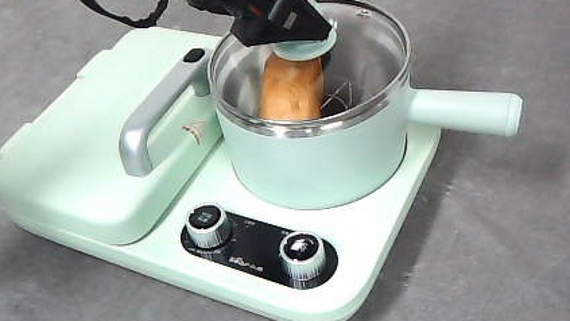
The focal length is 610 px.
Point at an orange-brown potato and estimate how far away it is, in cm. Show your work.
Location: (293, 85)
Edges: (263, 86), (322, 91)
Size in pixels = √((322 - 263)² + (91 - 86)²) = 59 px
Actual size ≈ 4.6 cm
Distance = focal length × actual size / size in pixels = 610 × 4.6 / 59 = 47.6 cm
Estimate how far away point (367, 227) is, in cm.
47.3
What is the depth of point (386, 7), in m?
0.753
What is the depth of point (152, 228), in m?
0.508
